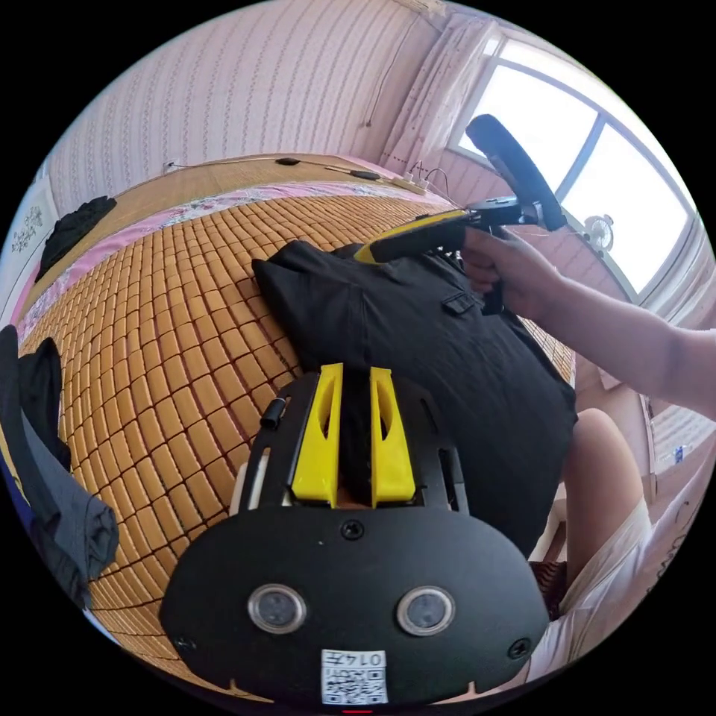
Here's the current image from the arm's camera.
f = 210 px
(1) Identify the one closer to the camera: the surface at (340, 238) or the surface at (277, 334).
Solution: The surface at (277, 334).
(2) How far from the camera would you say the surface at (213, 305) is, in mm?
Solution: 239 millimeters.
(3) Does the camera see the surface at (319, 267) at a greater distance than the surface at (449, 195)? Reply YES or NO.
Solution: NO.
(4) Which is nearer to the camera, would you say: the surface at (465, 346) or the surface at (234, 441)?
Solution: The surface at (234, 441).
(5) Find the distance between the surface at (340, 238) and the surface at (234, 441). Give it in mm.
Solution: 439 millimeters.
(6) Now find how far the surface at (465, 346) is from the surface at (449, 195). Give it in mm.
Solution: 1887 millimeters.
